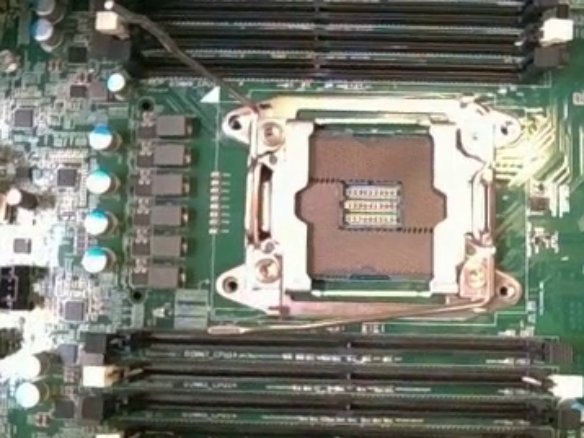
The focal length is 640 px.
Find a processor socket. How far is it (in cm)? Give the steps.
Position in the image: (372, 214)
Opposite edges: (247, 208), (493, 208)
Span in the image = 493 − 247 = 246 px
Real span ≈ 8.4 cm
Distance from the camera = focal length × real span / span in the image = 640 × 8.4 / 246 = 21.9 cm
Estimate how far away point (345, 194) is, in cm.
22.3
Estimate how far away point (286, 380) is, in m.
0.217
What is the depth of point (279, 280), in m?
0.218
